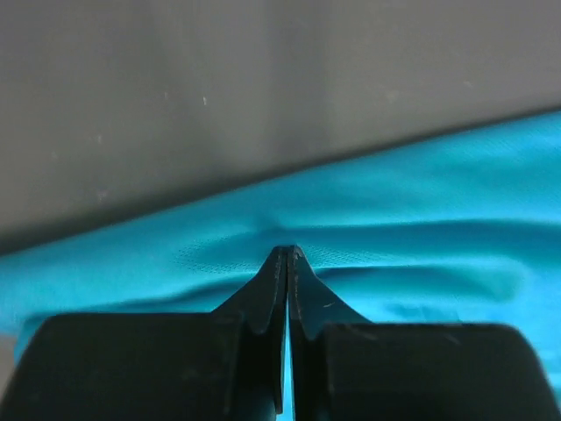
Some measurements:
From the lens, point column 495, row 260 is about 19.2 centimetres away.
From the lens, point column 237, row 139 is about 14.4 centimetres away.
From the lens, point column 230, row 56 is about 12.6 centimetres away.
